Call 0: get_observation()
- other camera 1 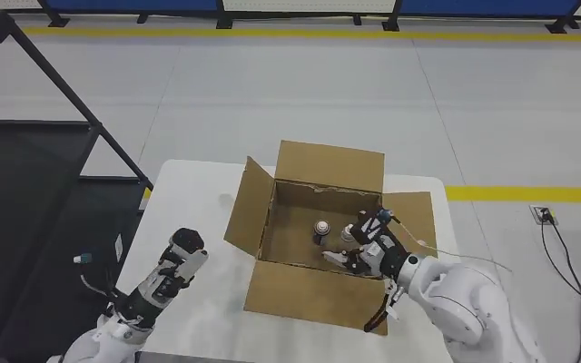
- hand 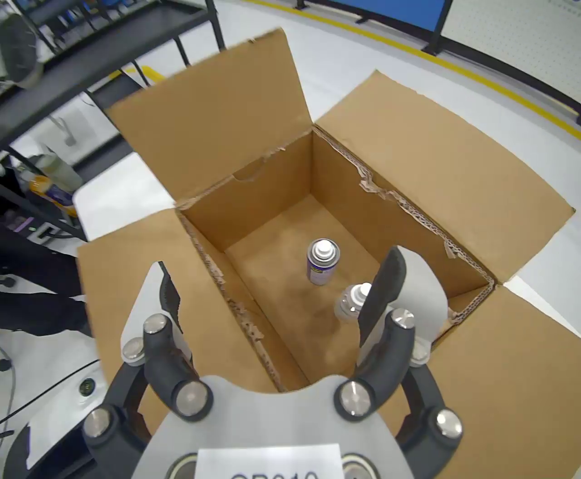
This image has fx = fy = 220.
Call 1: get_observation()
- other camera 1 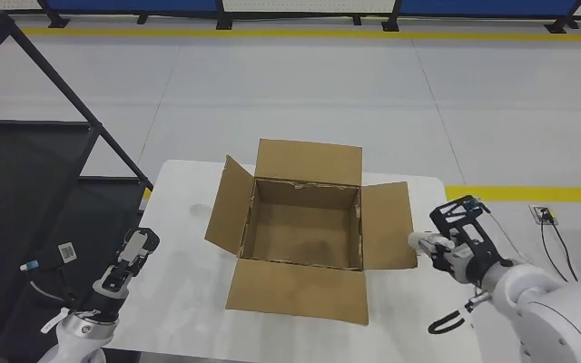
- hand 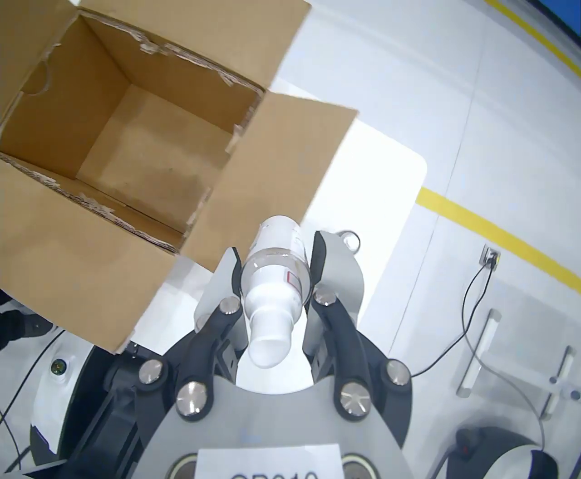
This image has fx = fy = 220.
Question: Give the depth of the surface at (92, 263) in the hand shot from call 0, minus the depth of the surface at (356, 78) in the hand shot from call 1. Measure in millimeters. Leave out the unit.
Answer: -904

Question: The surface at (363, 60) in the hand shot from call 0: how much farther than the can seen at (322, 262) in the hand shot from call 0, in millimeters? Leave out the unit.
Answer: 1416

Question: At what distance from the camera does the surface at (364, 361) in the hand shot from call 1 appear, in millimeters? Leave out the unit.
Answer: 68

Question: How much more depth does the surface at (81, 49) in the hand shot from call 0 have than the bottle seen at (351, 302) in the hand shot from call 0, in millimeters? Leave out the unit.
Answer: 335

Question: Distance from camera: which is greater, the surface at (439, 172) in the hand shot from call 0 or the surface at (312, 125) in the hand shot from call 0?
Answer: surface at (312, 125) in the hand shot from call 0

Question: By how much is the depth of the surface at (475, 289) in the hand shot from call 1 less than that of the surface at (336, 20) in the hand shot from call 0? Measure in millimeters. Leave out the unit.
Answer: 923

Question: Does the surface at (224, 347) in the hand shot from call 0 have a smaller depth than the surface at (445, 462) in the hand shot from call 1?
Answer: yes

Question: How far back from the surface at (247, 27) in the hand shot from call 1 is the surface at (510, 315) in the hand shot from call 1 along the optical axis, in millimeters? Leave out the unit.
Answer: 822

